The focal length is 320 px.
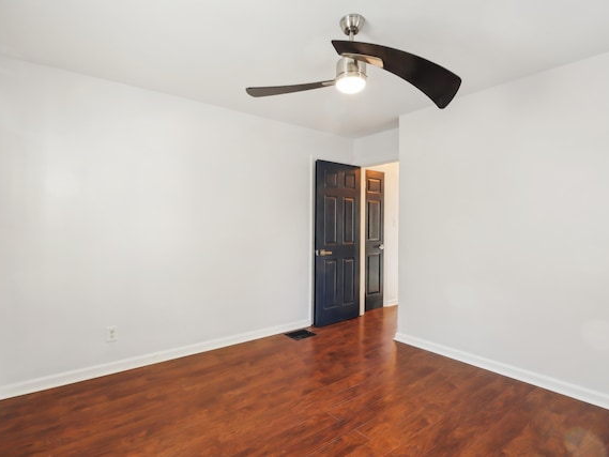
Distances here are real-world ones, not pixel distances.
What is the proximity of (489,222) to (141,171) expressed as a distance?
3.30 m

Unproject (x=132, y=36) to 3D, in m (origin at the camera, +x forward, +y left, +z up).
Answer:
(2.17, 1.18, 1.31)

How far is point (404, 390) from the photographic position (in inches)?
103

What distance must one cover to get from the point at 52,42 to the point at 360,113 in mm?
2794

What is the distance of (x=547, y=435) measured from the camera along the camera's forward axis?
2.09 m

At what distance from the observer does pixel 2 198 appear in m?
2.37

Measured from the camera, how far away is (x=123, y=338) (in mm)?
2886

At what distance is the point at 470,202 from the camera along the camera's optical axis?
318 centimetres

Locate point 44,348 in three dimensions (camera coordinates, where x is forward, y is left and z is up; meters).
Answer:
(2.53, 2.09, -0.97)

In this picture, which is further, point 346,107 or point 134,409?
point 346,107

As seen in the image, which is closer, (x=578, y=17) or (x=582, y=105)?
(x=578, y=17)

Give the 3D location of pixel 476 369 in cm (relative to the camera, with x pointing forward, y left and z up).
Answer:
(302, -160, -132)

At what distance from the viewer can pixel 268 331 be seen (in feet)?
12.7

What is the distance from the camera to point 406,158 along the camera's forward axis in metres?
3.70

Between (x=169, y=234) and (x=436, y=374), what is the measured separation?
2.83 meters

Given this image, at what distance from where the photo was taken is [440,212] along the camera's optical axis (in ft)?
11.2

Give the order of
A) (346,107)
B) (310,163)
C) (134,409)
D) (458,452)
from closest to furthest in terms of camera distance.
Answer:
(458,452), (134,409), (346,107), (310,163)

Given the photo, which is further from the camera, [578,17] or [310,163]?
[310,163]

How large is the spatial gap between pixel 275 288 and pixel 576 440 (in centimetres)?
288

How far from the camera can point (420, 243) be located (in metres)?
3.58

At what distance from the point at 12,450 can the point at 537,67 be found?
14.8 feet

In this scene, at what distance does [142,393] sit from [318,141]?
3.43 m

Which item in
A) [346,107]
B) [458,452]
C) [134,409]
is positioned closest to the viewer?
[458,452]
